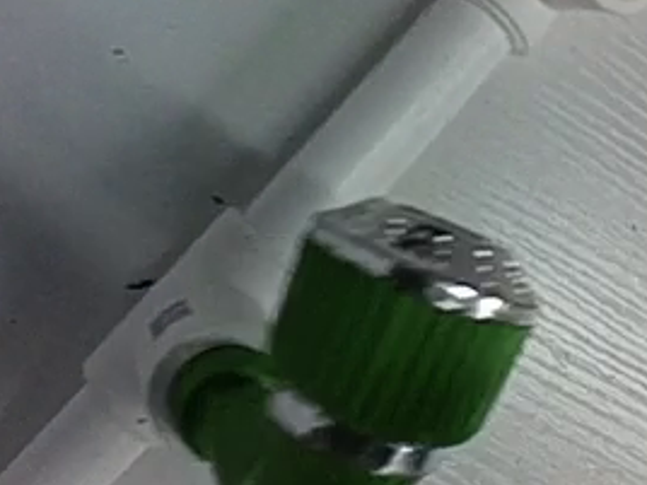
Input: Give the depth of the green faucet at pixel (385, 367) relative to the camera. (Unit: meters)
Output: Roughly 0.113 meters
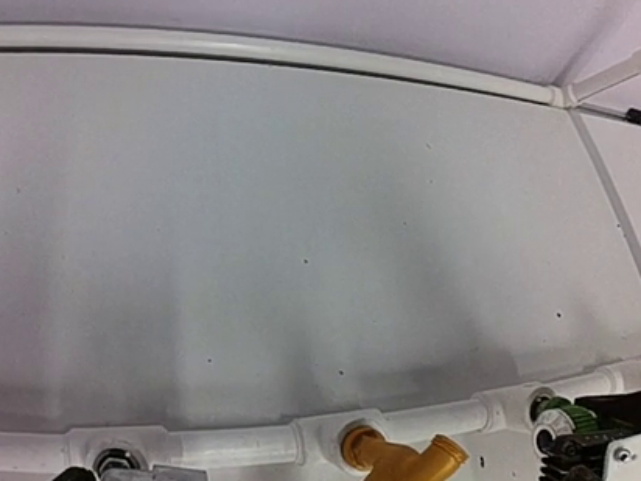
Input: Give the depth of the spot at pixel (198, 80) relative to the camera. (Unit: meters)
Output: Roughly 0.513 meters
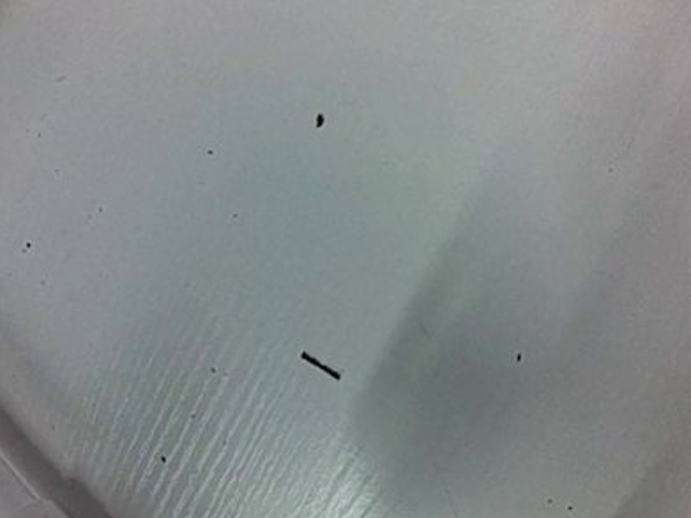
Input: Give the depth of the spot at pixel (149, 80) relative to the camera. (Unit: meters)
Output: Roughly 0.210 meters
